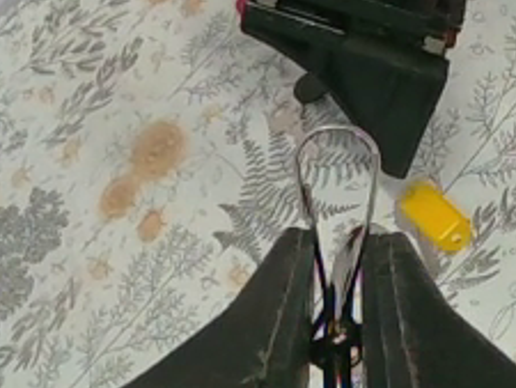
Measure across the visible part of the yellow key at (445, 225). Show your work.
Actual size: about 4.7 cm
Edges: (409, 189), (467, 247)
Size in pixels = sqrt((467 - 409)^2 + (247 - 189)^2) = 82 px
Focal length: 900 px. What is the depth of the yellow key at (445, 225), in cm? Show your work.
Depth = focal length * actual size / size in pixels = 900 * 4.7 / 82 = 51.6 cm
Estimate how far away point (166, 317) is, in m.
0.543
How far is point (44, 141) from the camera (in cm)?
65.5
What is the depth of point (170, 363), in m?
0.088
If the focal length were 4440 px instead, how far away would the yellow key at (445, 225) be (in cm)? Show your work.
Depth = focal length * actual size / size in pixels = 4440 * 4.7 / 82 = 254.5 cm
